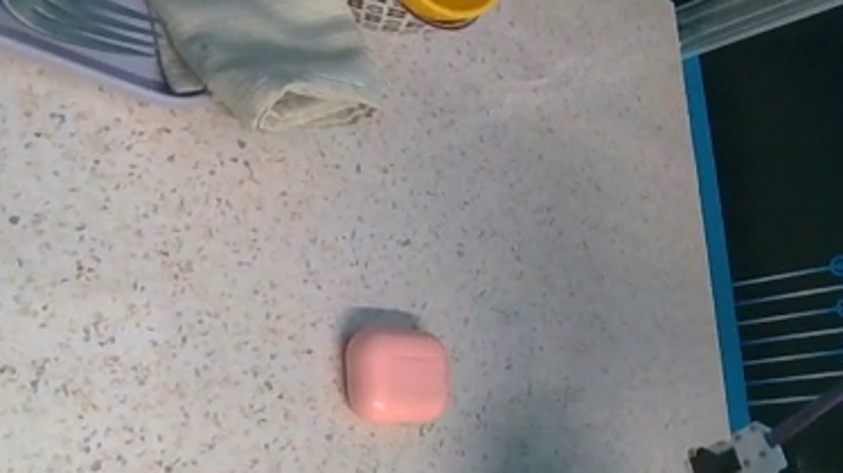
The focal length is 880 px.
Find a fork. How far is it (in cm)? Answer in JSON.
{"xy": [48, 1], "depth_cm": 31.6}
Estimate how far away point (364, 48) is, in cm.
38.5
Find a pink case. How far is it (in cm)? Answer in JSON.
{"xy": [400, 384], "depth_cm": 40.3}
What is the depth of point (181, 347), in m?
0.342
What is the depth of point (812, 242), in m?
0.774
